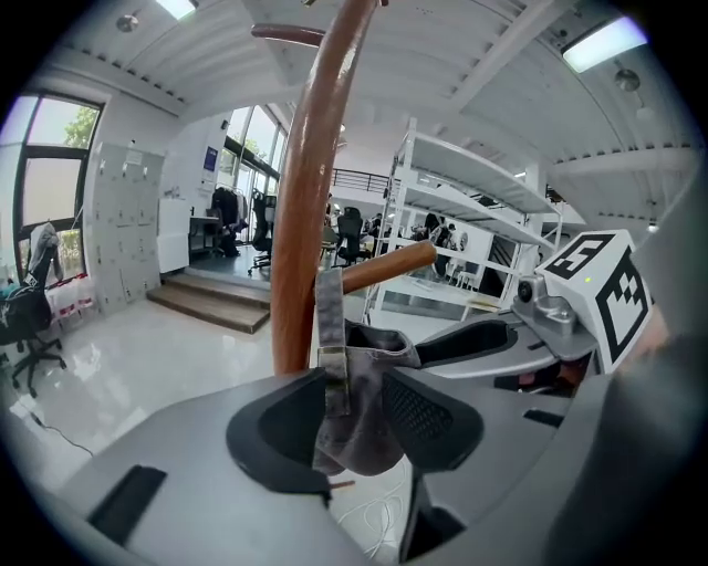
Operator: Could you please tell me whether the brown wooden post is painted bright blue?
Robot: No, it isn't.
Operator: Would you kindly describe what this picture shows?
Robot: A gripper with black fingertips holds a grey item with a strap beside a brown wooden stand with pegs, in a bright room with office chairs, white shelving and large windows.
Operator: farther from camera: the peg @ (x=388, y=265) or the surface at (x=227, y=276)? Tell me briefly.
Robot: The surface at (x=227, y=276), by depth.
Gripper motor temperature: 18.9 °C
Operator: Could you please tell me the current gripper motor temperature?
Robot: The gripper motor temperature is 18.9 °C.
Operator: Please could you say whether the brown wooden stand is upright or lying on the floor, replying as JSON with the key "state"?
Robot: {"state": "upright"}
